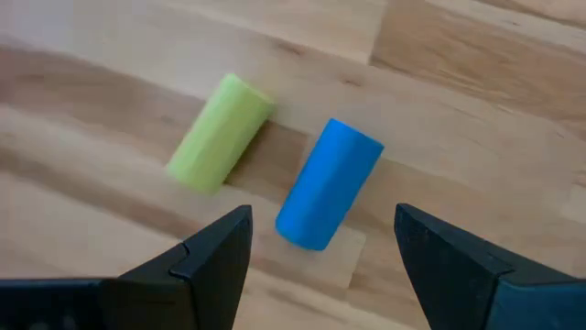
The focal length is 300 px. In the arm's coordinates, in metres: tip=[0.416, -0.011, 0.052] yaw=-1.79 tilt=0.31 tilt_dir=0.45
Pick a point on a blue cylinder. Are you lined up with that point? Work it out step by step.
Blue cylinder: pixel (327, 183)
Going straight down, the gripper lands at: (334, 195)
Error right in the image: about -0.004 m
Error up in the image: about 0.005 m
Image right, in the arm's axes = (cos(yaw), sin(yaw)) = (cos(-1.79), sin(-1.79)) = (-0.217, -0.976)
Image up, in the arm's axes = (-sin(yaw), cos(yaw)) = (0.976, -0.217)
Move = error right * image right + error up * image up = -0.004 * (-0.217, -0.976) + 0.005 * (0.976, -0.217) = (0.006, 0.003) m
Target = tip + move = (0.416, -0.011) + (0.006, 0.003) = (0.422, -0.008) m
Distance to move = sqrt(0.006^2 + 0.003^2) = 0.007 m
Lined up (within 0.02 m)? 0.007 < 0.02, so yes
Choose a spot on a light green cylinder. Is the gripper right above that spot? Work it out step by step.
Light green cylinder: pixel (220, 133)
Going straight down, the gripper lands at: (334, 195)
Error right in the image: about -0.058 m
Error up in the image: about 0.029 m
Image right, in the arm's axes = (cos(yaw), sin(yaw)) = (cos(-1.79), sin(-1.79)) = (-0.217, -0.976)
Image up, in the arm's axes = (-sin(yaw), cos(yaw)) = (0.976, -0.217)
Move = error right * image right + error up * image up = -0.058 * (-0.217, -0.976) + 0.029 * (0.976, -0.217) = (0.041, 0.050) m
Target = tip + move = (0.416, -0.011) + (0.041, 0.050) = (0.457, 0.039) m
Distance to move = sqrt(0.041^2 + 0.050^2) = 0.065 m
Lined up (within 0.02 m)? 0.065 >= 0.02, so no
